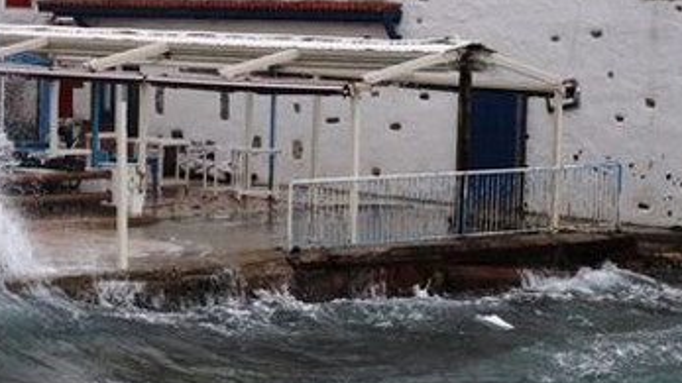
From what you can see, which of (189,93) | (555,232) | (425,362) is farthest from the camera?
(189,93)

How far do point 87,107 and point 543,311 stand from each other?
40.8 ft

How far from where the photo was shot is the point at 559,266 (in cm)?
2452

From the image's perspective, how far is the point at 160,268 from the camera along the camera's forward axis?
71.4 ft

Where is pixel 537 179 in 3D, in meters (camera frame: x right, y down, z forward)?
(2.51, -0.15, 26.40)

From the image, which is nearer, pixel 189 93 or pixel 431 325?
pixel 431 325

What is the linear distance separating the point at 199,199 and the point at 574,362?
8642mm

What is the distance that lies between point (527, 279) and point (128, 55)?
5.40 m

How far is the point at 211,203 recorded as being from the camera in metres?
27.2

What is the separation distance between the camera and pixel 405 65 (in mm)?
23088

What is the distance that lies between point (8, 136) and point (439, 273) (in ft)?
29.7

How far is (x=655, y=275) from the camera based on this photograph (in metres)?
25.1

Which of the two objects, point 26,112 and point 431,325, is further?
point 26,112

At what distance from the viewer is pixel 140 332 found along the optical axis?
20257 millimetres

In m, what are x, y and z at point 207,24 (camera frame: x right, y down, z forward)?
(-2.05, -2.57, 31.37)

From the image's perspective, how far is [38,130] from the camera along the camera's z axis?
30551 millimetres

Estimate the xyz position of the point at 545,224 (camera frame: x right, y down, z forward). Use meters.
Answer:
(2.52, 0.41, 25.45)

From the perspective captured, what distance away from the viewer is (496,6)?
2769 cm

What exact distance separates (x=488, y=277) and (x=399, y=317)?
2011 mm

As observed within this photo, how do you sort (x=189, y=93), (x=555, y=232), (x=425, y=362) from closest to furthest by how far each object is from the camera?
(x=425, y=362) → (x=555, y=232) → (x=189, y=93)

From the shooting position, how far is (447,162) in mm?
28355

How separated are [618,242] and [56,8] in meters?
12.0

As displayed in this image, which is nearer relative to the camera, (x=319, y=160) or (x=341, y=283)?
(x=341, y=283)
